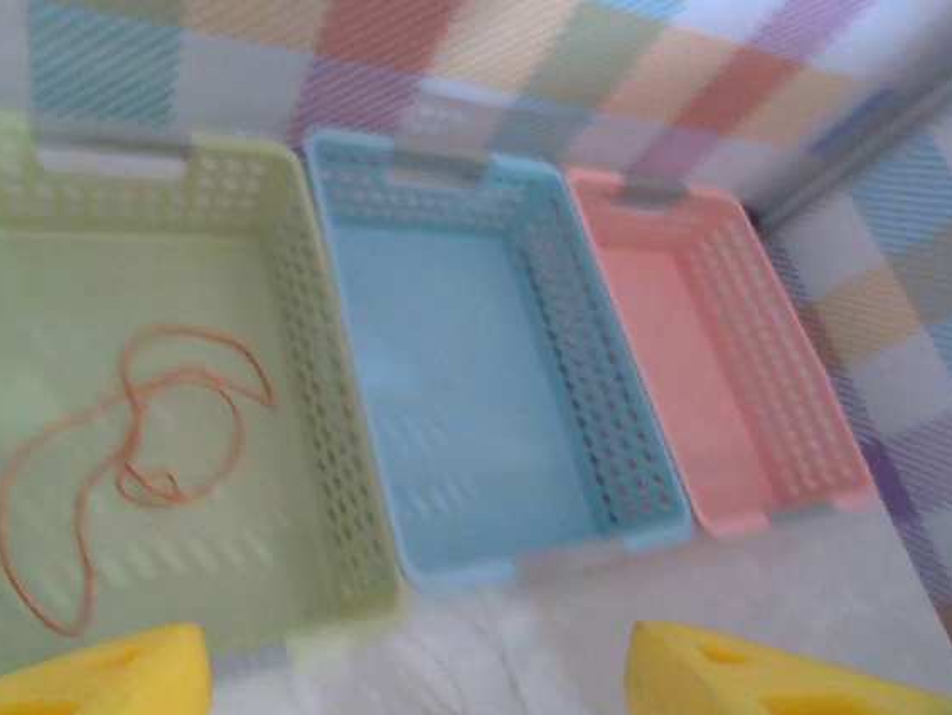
how far is the hand from the blue basket @ 516,434 at the finger tips
Measure in meters.
about 0.404 m

how far ahead along the gripper direction is the yellow basket @ 26,268
Measure in meters.
about 0.317 m

Could you work out how far sideways the hand has to go to line up with the yellow basket @ 26,268 (meters)?
left 0.228 m

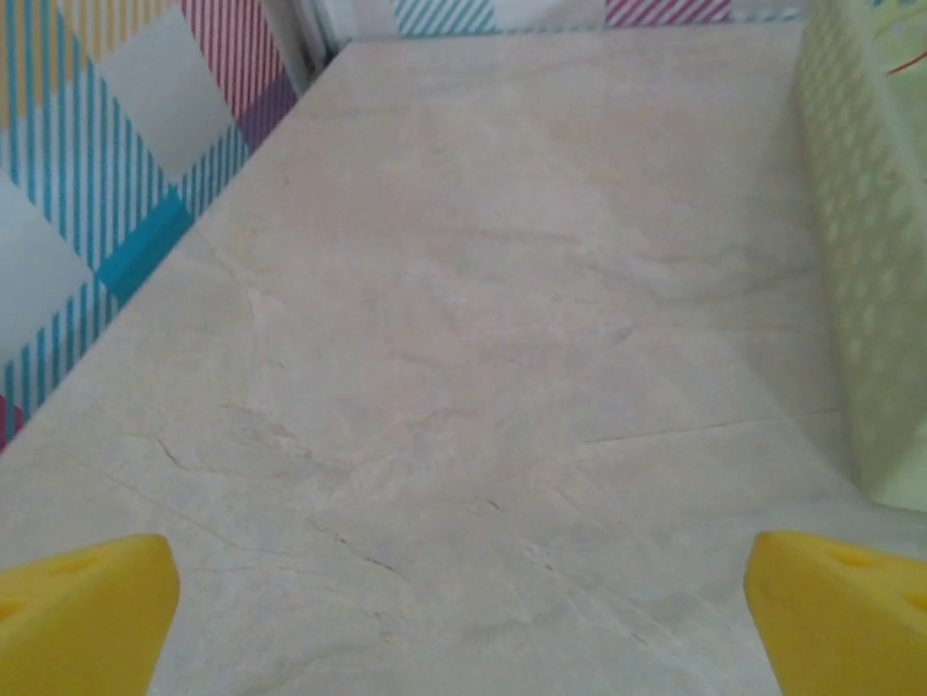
how far is the hand from the yellow basket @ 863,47 at the finger tips
Measure in meters.
about 0.222 m

